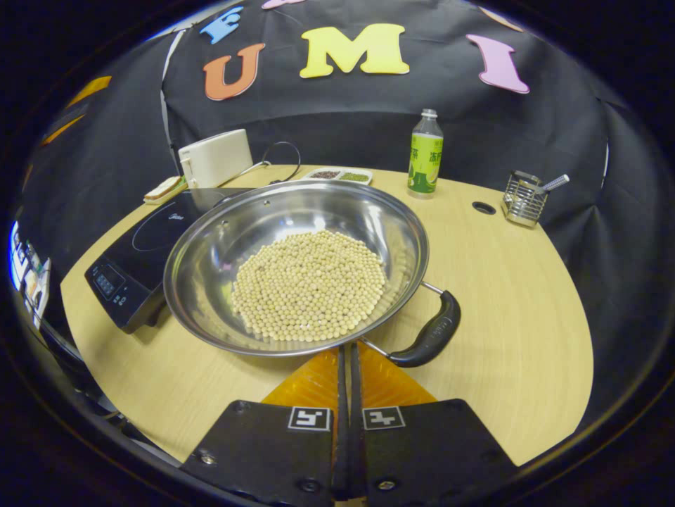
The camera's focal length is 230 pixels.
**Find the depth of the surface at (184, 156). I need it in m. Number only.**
0.453

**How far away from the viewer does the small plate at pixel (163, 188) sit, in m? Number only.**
0.538

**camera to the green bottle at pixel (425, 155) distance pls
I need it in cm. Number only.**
37.5

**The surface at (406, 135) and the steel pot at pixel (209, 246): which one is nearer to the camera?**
steel pot at pixel (209, 246)

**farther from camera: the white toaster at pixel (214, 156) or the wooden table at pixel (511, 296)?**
white toaster

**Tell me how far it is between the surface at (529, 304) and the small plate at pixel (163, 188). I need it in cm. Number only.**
92.9

